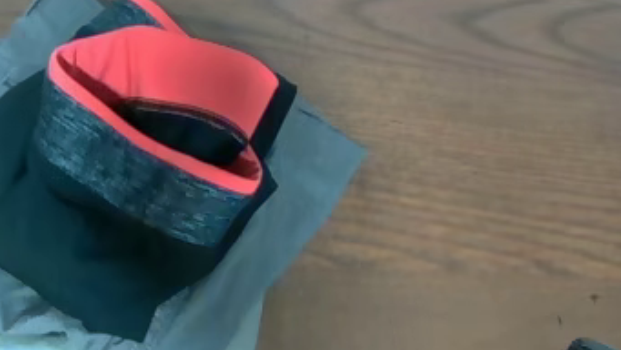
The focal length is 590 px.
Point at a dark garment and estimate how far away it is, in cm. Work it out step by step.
Pixel: (110, 226)
Endpoints: (43, 73), (223, 254)
Size in the image = √((223 − 43)² + (254 − 73)²) = 255 px
Real size ≈ 14.7 cm
Distance from the camera = focal length × real size / size in the image = 590 × 14.7 / 255 = 34.0 cm
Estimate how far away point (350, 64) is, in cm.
54.9
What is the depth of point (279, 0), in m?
0.57
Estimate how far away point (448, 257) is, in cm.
48.7
